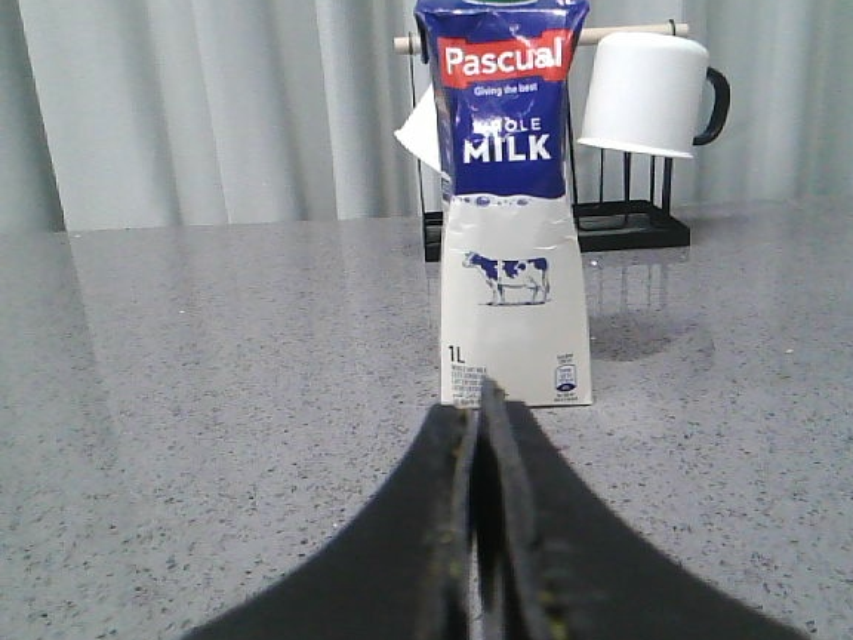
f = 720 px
<question>Which half of the frame is the better place to drop a tool that must not touch the ribbed white HOME cup seen at <649, 77>, right or left?</question>
<answer>left</answer>
<question>If the robot was trying to centre the ribbed white HOME cup seen at <649, 77>, did its aim overshoot to the left?</question>
<answer>yes</answer>
